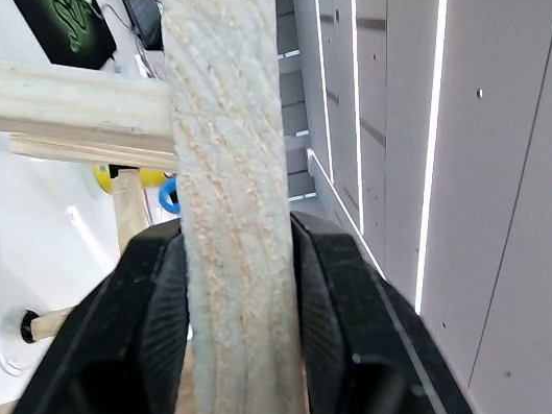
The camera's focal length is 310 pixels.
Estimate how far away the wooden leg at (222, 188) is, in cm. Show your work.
Real span ≈ 2.5 cm
Endpoints: (179, 192), (286, 184)
Span in pixels = √((286 - 179)² + (192 - 184)²) = 107 px
Distance = focal length × real span / span in pixels = 310 × 2.5 / 107 = 7.2 cm
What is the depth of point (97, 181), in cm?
45.8
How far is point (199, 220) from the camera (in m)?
0.074
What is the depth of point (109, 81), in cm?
9.1
